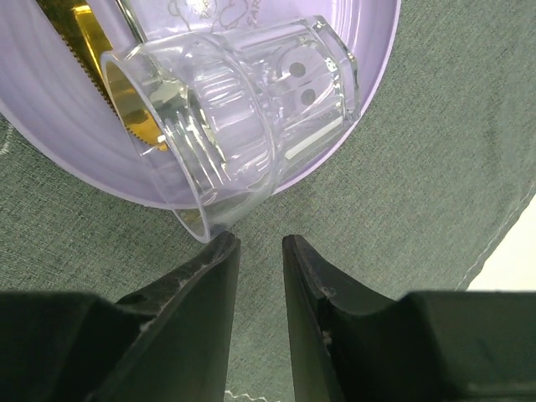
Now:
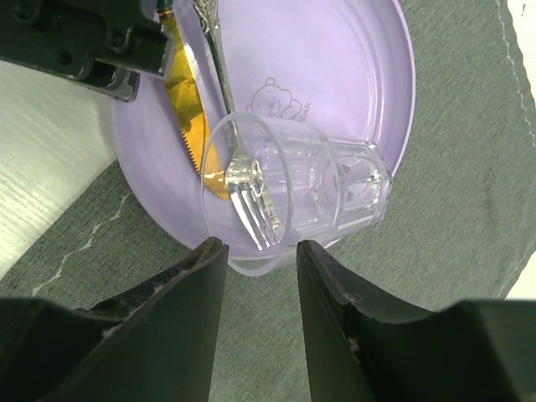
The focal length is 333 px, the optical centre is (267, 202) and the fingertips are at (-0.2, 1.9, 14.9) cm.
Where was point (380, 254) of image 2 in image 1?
[359, 193]
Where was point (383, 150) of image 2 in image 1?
[360, 66]
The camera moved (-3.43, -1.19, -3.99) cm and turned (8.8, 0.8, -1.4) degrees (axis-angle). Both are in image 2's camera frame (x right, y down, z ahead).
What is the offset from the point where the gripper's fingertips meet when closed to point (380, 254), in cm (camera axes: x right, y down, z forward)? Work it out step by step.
Match in image 1: (359, 193)
Lens distortion: small
With the camera's turn undone = (359, 193) rotated by (-8.8, -0.8, 1.4) degrees = (354, 247)
Parallax in x = 354 − 380 = -26 px
Pixels from centre = 354 − 267 = 87 px
Depth = (focal length × move right − pixels from centre × move ahead) ÷ parallax = (333 × (-3.43) − 87 × (-3.99)) ÷ (-26) = (-1142.19 − (-347.13)) ÷ (-26) = -795.06 ÷ (-26) = 30.6 cm
Right of the camera ≈ 10.5 cm
Down from the camera ≈ 4.7 cm
From the fingertips = (right, down, depth) − fingertips = (10.5, 4.7, 30.6) − (-0.2, 1.9, 14.9) = (10.7, 2.8, 15.7) cm
Between the fingers? no
